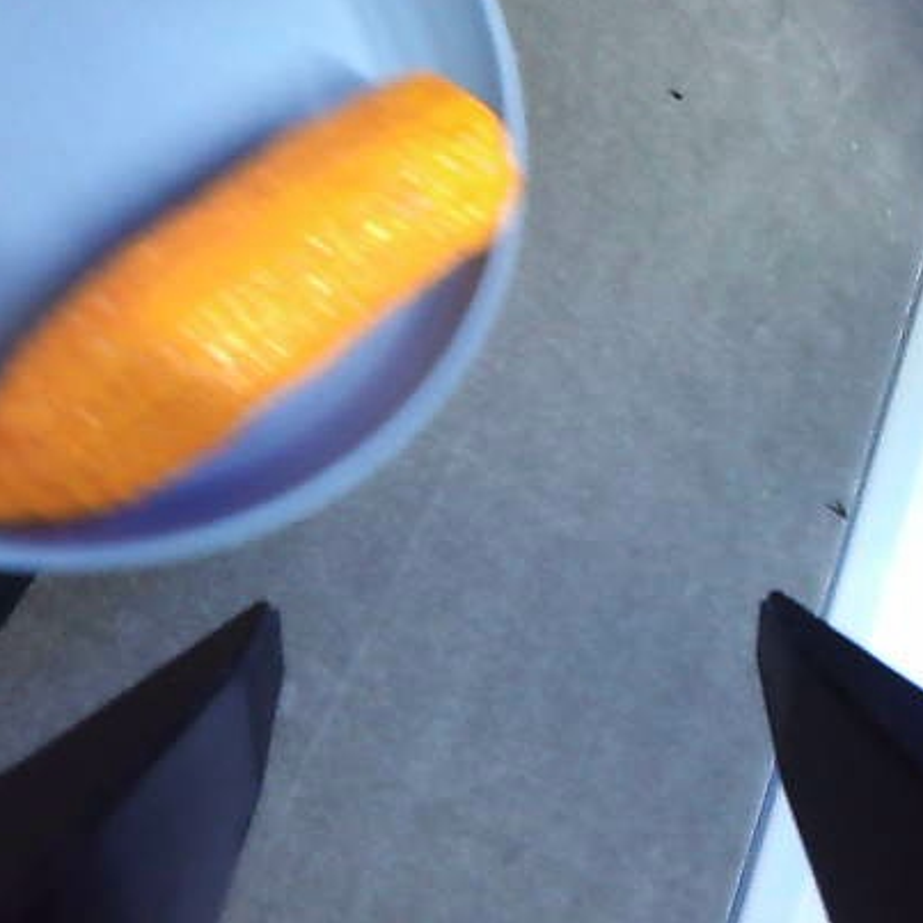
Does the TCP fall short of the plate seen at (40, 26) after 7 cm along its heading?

Yes.

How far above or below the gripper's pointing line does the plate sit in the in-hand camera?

Up: 6.2 cm.

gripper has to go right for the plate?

No.

